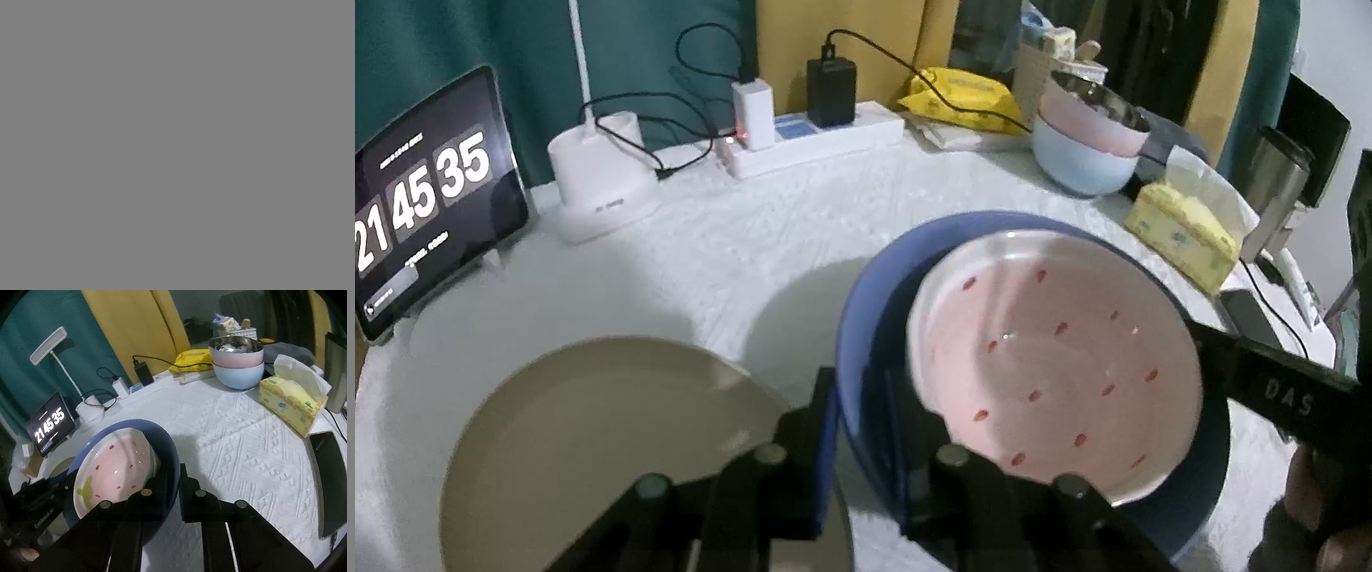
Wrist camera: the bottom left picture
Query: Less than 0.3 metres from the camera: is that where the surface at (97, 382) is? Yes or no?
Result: No.
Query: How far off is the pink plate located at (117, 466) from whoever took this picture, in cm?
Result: Estimated at 16.4 centimetres.
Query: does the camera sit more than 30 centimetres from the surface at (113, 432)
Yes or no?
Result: No.
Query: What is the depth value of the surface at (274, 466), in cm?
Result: Around 13.4 centimetres.
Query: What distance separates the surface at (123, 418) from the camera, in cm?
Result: Around 34.3 centimetres.
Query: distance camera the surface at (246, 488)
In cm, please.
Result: 13.4 centimetres.
